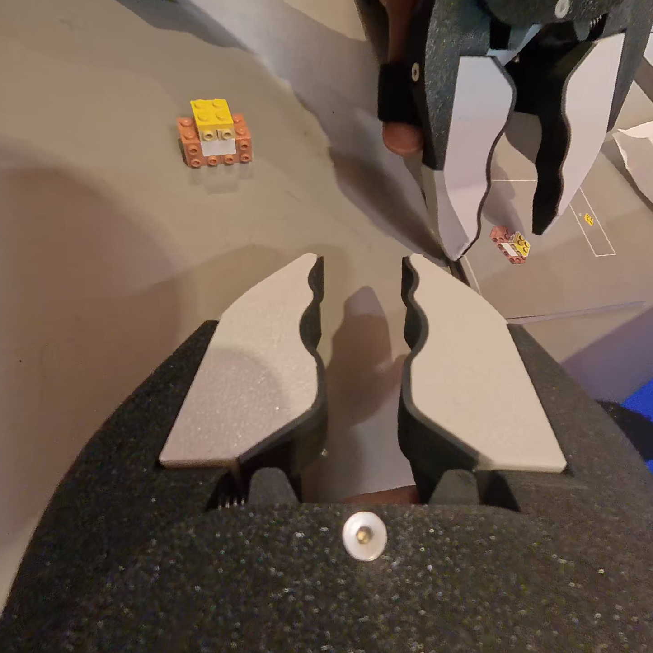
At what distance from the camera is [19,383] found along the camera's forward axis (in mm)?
145

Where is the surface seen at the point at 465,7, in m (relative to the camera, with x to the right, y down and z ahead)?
(0.046, -0.105, 0.103)

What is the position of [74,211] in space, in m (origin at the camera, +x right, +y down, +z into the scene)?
(-0.109, -0.053, 0.168)

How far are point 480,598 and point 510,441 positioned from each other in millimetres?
27

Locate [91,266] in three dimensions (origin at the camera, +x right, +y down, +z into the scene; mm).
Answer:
(-96, -27, 162)

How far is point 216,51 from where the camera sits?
0.214 m

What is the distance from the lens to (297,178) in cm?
19.3

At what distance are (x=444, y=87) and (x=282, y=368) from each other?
113 millimetres

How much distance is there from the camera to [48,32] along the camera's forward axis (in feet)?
0.646

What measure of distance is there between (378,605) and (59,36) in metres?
0.287

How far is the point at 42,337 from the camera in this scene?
15.1 centimetres

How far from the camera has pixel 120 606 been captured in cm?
5.0

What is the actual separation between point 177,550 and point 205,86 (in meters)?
0.231

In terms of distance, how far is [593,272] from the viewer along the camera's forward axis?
204mm

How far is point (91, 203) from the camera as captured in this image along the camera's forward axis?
171 mm

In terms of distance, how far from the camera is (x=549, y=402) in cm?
7.2
